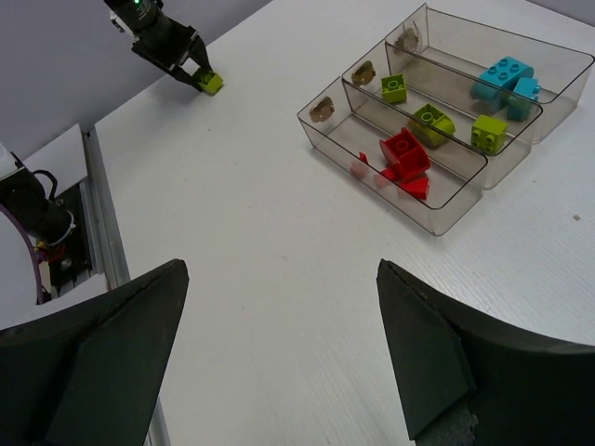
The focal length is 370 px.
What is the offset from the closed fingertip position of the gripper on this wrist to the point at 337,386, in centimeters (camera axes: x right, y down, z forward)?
(4.5, 14.1, 21.1)

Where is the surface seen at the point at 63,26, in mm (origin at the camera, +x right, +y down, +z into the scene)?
(-435, -376, 669)

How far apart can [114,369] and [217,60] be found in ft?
2.443

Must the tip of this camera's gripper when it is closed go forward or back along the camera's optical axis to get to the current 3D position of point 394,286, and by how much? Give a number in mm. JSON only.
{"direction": "back", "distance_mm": 24}

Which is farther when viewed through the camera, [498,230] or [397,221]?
[397,221]

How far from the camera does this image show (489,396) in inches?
2.54

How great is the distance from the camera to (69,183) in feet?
2.257

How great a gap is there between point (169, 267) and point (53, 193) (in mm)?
695

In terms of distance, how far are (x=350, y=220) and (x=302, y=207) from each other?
0.070m

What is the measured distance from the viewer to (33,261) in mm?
576

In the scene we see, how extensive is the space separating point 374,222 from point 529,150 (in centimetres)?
18.8

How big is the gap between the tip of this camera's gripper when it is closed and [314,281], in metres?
0.280

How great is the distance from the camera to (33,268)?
60.4cm

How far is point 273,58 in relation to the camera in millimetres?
664

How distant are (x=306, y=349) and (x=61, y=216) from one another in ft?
1.522

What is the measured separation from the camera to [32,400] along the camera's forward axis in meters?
0.064

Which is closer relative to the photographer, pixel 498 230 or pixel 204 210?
pixel 498 230

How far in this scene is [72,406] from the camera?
7.4 cm

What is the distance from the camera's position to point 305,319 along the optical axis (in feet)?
1.329

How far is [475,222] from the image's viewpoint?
15.42 inches

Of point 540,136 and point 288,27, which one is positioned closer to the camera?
point 540,136

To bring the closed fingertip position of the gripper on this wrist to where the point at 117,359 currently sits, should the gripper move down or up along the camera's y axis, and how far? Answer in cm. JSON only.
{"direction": "down", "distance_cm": 1.7}

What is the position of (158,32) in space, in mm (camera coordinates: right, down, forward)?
(-223, -312, 576)

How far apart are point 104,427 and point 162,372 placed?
3.7cm

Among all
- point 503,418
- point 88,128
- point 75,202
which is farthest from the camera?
point 88,128

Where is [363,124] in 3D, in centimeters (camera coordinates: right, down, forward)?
(9.2, -14.6, 51.2)

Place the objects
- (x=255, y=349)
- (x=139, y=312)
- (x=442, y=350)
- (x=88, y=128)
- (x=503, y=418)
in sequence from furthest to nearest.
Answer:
(x=88, y=128)
(x=255, y=349)
(x=139, y=312)
(x=442, y=350)
(x=503, y=418)
